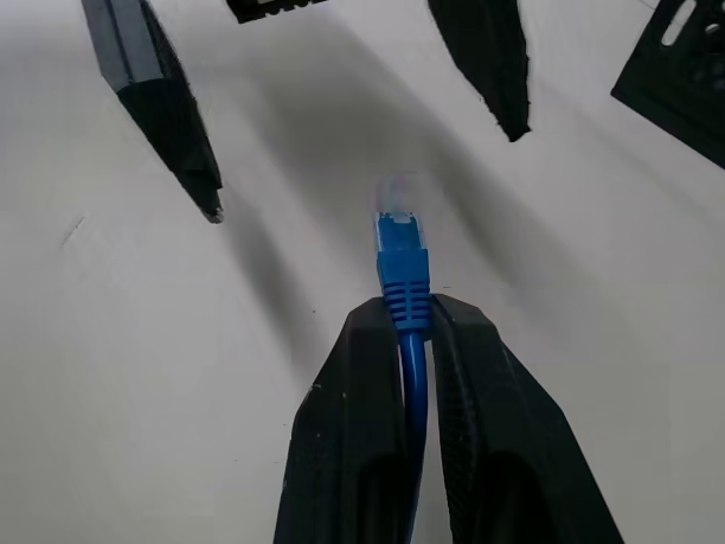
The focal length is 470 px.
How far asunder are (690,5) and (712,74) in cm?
3.1

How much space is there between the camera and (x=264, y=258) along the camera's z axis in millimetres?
166

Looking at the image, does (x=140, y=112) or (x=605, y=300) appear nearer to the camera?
(x=140, y=112)

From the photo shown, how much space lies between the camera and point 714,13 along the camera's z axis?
18.9 cm

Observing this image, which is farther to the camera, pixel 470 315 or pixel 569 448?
pixel 470 315

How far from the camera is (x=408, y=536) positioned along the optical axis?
2.85 inches

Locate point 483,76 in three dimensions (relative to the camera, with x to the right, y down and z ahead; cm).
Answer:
(3.0, -4.9, 11.6)

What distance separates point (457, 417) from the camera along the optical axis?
0.070 metres

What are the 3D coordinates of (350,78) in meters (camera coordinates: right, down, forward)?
(-0.006, -0.092, 0.220)

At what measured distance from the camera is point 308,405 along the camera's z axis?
69 millimetres

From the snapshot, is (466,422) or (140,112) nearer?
(466,422)

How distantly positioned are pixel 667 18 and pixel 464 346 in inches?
8.38

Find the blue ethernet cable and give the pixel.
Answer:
[402,251]

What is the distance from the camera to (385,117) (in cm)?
21.2

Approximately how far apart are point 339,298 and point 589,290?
9.3 cm

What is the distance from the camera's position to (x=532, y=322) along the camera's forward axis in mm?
164

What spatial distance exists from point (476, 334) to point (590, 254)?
0.130 meters

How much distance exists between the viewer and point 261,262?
166mm
